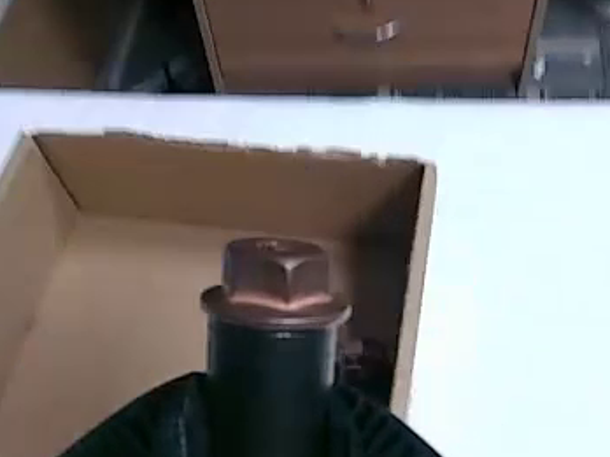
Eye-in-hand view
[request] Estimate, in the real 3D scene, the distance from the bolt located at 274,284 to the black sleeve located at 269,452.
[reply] 2.8 cm
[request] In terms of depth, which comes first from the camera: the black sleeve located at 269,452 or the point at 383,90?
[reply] The black sleeve located at 269,452
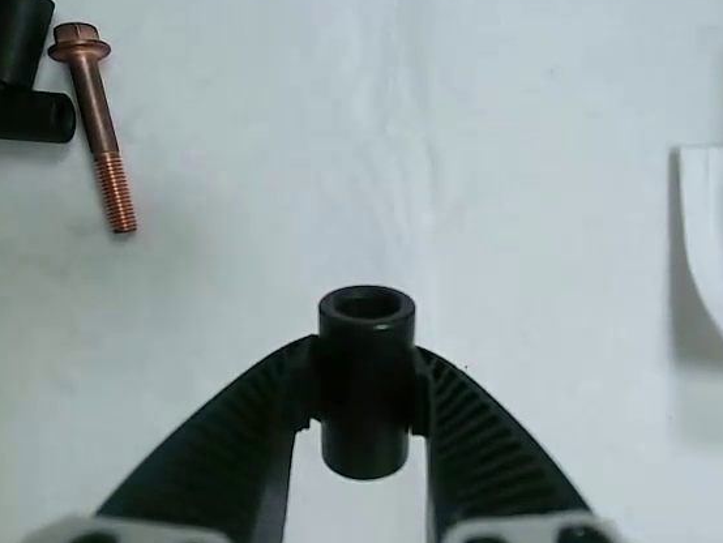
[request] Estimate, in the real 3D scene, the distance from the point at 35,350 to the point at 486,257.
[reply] 17.4 cm
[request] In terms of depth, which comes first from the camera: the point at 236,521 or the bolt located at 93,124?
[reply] The point at 236,521
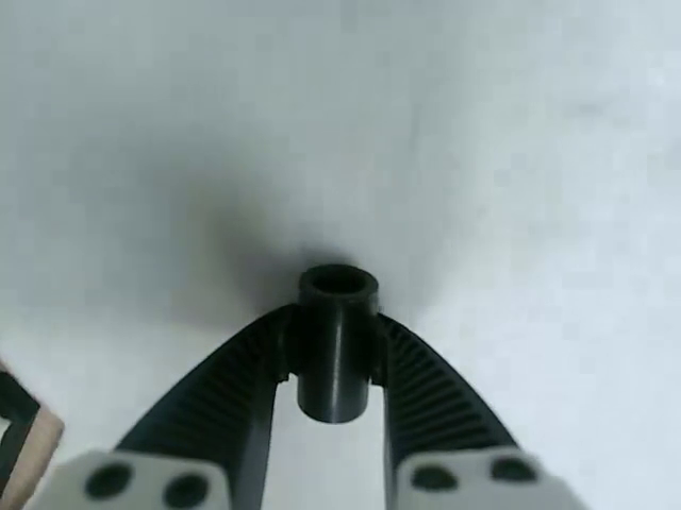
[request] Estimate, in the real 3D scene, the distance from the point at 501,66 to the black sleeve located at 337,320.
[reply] 7.7 cm
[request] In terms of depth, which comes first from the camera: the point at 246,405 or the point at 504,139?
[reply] The point at 246,405
